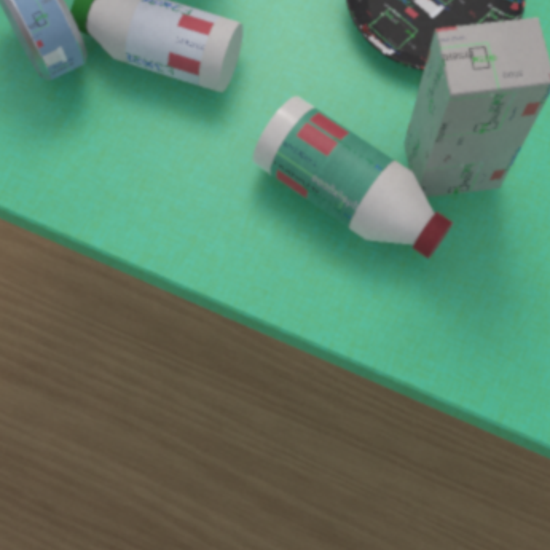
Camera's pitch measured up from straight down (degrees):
18
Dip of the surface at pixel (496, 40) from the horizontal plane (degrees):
0
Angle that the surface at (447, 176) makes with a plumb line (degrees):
0
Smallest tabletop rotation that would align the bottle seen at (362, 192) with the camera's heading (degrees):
54
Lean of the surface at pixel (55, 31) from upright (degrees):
39
